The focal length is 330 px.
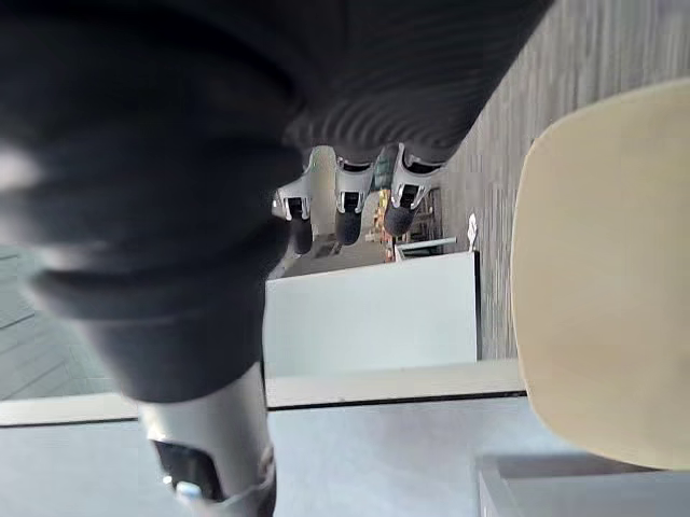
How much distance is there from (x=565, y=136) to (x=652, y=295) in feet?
0.616

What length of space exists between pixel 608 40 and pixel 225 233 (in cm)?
134.6

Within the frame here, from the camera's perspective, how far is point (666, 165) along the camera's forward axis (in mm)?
297

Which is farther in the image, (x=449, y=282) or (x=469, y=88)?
(x=449, y=282)

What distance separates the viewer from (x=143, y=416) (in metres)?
0.063

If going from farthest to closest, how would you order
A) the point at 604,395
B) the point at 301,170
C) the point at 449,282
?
the point at 449,282 → the point at 604,395 → the point at 301,170

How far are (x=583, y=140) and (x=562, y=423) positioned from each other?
13.22 inches

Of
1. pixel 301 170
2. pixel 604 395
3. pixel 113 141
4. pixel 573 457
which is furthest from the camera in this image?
pixel 573 457

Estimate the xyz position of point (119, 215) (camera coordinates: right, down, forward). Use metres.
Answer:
(-0.029, -0.007, 0.043)

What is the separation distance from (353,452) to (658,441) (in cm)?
43.8

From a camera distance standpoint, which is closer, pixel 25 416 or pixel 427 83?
pixel 427 83

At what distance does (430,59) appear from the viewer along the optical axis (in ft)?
0.185

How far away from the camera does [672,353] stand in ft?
1.104

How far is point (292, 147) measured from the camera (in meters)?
0.055

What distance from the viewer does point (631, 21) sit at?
2.660ft

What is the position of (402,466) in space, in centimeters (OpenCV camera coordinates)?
(12.1, 36.0, 60.3)

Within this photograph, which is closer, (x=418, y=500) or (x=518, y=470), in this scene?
(x=518, y=470)

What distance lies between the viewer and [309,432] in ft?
1.993

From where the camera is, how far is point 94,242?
44 millimetres

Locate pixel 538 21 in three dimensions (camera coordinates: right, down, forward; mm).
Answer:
(39, -49, 63)

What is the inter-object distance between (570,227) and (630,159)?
0.081 metres

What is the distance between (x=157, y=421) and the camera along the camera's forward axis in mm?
62

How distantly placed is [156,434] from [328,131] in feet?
0.244
